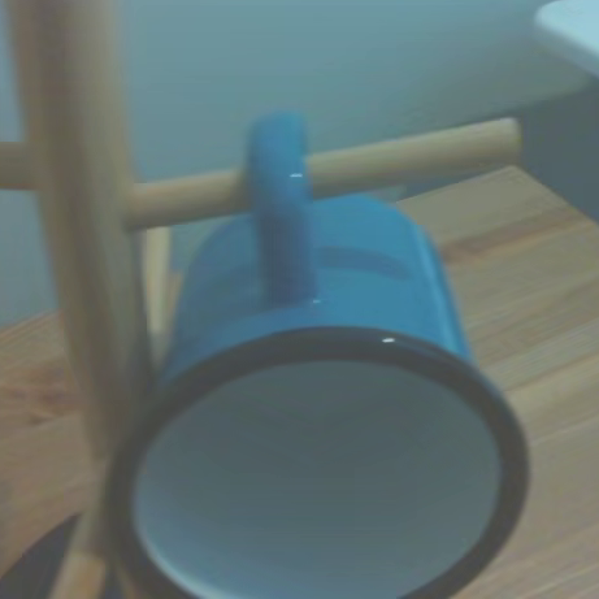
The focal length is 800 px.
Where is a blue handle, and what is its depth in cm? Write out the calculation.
Location: (277, 177)
Endpoints: (252, 211), (306, 207)
Size in the image = sqrt((306 - 252)^2 + (211 - 207)^2) = 54 px
Physical size ≈ 1.1 cm
Depth = focal length * physical size / size in the image = 800 * 1.1 / 54 = 16.3 cm
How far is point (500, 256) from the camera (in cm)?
49.9
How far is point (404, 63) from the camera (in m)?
0.86
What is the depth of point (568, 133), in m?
1.04
